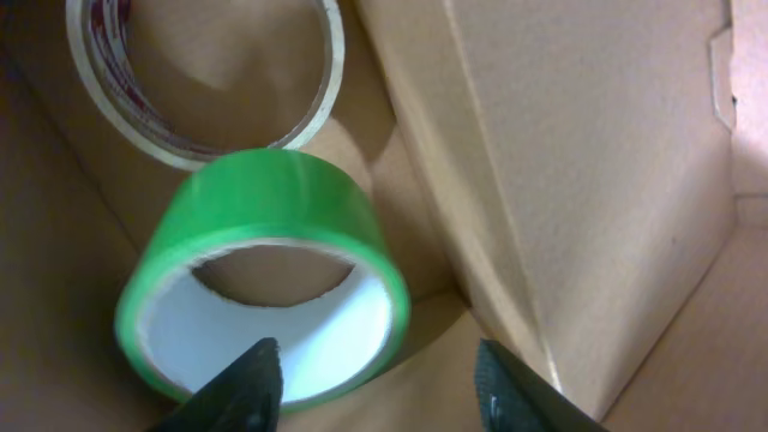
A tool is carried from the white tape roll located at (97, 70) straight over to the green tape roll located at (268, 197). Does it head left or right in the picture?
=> right
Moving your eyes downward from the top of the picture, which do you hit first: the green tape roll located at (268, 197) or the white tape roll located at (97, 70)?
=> the white tape roll
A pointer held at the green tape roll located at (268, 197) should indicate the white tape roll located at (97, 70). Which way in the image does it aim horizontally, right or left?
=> left
